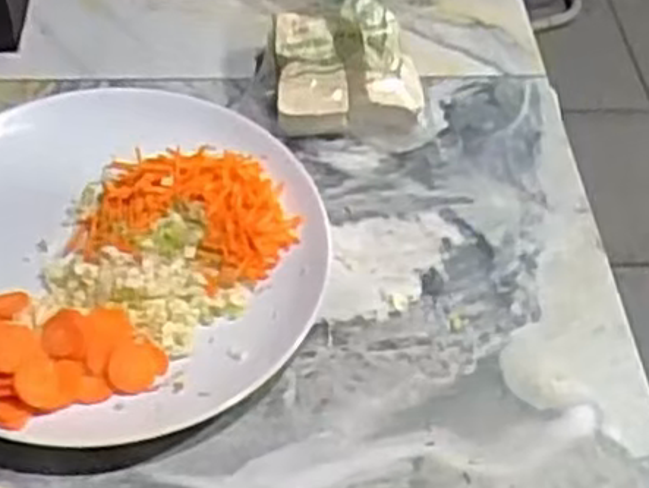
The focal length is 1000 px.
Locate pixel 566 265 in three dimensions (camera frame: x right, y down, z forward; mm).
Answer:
(150, 14, 633)

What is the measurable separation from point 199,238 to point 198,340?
6.7 cm

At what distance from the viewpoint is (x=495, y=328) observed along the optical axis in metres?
0.604

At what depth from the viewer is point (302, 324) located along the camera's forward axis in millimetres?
595

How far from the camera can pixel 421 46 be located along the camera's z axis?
0.756 meters

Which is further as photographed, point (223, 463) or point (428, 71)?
point (428, 71)

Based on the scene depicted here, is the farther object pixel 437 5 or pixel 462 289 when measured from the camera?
pixel 437 5

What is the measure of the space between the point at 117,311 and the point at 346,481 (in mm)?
159

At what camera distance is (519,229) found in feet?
2.139

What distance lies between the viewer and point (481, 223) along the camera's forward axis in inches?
25.77

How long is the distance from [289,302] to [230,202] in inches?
2.98

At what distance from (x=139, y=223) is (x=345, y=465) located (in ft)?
0.632

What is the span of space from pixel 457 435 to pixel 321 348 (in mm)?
92

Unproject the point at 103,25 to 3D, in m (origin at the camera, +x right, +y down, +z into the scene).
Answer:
(-0.166, -0.163, 0.740)

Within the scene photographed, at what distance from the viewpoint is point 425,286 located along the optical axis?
62.1 cm

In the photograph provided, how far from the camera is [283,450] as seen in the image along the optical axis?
1.793 feet

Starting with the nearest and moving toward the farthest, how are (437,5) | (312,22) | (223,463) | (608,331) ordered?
(223,463) < (608,331) < (312,22) < (437,5)

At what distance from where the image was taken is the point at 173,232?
2.012 feet

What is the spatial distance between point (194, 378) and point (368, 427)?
101 mm

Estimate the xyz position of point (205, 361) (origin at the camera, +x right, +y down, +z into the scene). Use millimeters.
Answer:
(-67, 66, 561)

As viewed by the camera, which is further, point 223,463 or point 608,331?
point 608,331

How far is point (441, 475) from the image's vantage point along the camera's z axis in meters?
0.545

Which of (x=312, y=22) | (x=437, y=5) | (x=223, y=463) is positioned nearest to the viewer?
(x=223, y=463)
